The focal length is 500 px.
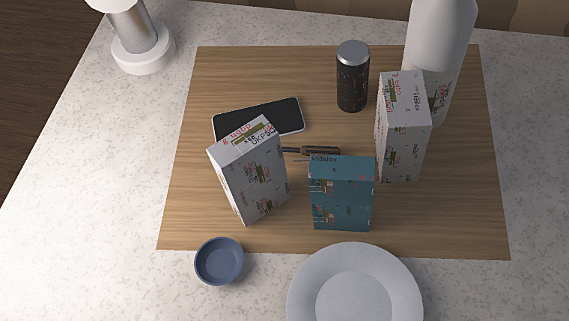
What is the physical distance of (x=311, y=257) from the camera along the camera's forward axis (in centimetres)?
74.2

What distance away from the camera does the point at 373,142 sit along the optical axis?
84.9 cm

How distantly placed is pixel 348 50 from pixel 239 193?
0.923ft

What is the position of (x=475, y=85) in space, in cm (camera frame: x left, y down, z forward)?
(-33.9, -13.3, 88.6)

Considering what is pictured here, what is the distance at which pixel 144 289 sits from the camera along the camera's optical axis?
76.0 cm

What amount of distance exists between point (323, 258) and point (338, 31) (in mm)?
465

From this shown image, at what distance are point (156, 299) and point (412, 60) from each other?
1.689 feet

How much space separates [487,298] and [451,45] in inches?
14.05

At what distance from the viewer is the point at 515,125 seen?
0.838 metres

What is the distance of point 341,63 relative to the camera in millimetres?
777

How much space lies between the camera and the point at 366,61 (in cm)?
77.4

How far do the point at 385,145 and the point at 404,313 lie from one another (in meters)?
0.236

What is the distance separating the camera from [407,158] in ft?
2.430

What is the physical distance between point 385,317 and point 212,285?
25.3 cm

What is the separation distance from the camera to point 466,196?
0.782 metres

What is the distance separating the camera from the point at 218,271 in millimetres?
757

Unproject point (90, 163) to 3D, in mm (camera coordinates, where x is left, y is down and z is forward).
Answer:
(337, 6, 884)

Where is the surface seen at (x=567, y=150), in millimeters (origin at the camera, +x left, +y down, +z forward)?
(-462, -17, 805)
